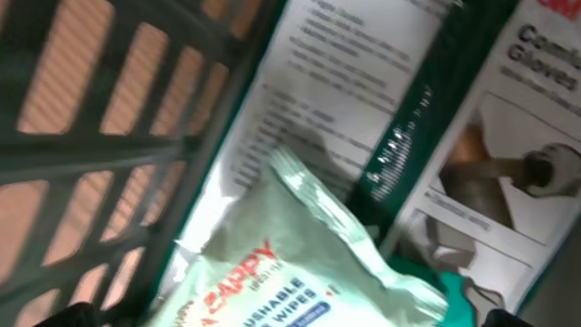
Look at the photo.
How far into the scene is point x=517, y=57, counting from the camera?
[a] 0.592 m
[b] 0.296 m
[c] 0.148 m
[c] 0.148 m
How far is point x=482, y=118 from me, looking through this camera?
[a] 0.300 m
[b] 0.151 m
[b] 0.151 m
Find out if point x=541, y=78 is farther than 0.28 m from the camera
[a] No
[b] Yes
[a] No
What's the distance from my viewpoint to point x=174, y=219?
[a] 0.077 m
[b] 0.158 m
[b] 0.158 m
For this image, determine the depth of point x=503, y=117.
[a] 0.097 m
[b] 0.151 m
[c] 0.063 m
[b] 0.151 m
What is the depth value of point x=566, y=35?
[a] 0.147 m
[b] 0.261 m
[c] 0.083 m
[a] 0.147 m
